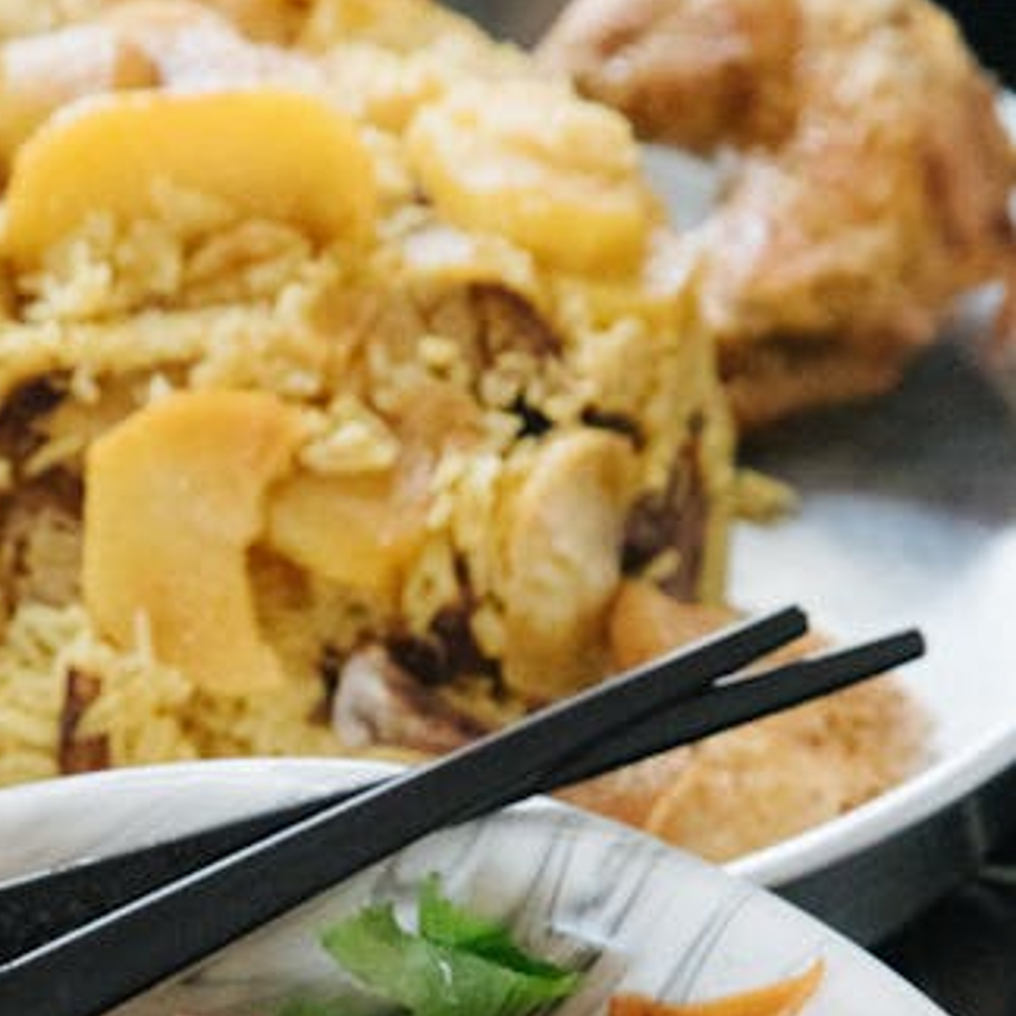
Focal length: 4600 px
The longest visible dimension of the sliced potato on rice at (189, 158) is 7.5 cm.
The range from the camera to the sliced potato on rice at (189, 158) is 97.5 cm.
